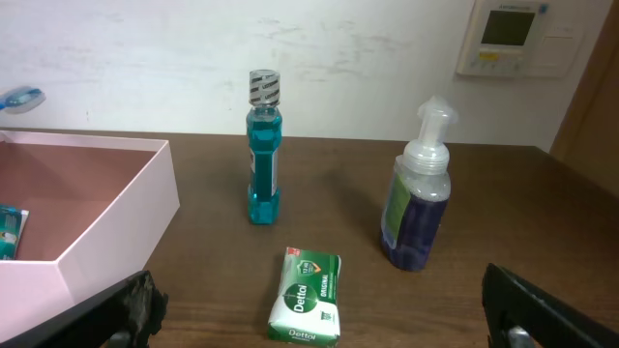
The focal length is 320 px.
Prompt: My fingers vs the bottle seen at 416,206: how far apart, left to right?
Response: 10.3 centimeters right to line up with the bottle seen at 416,206.

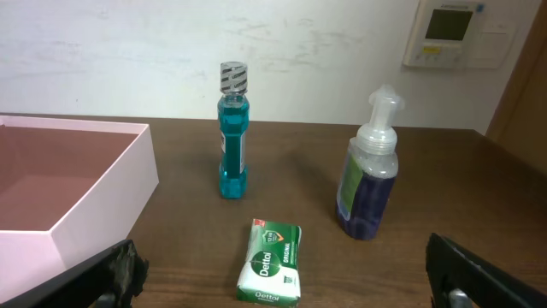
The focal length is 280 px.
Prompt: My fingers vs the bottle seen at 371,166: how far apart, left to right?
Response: 10.6 centimeters right to line up with the bottle seen at 371,166.

